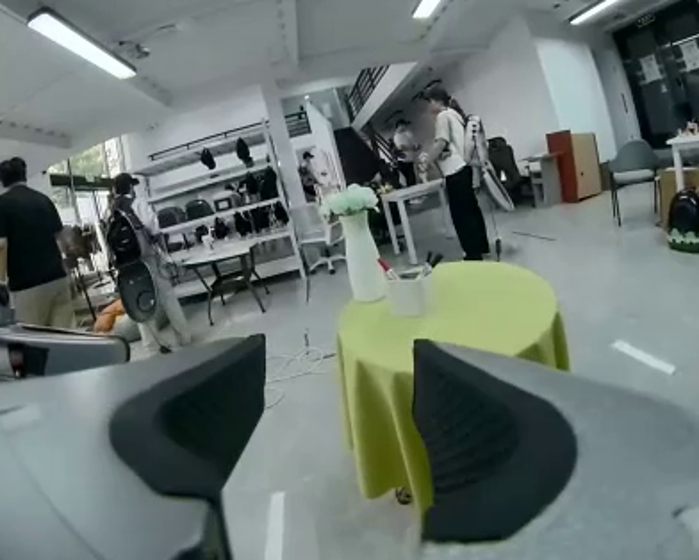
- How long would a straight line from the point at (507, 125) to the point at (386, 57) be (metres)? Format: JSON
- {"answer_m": 2.24}
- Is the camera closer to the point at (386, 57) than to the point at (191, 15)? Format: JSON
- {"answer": false}
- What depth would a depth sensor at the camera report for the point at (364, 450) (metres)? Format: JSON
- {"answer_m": 0.58}
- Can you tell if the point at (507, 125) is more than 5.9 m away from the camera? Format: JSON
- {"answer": false}
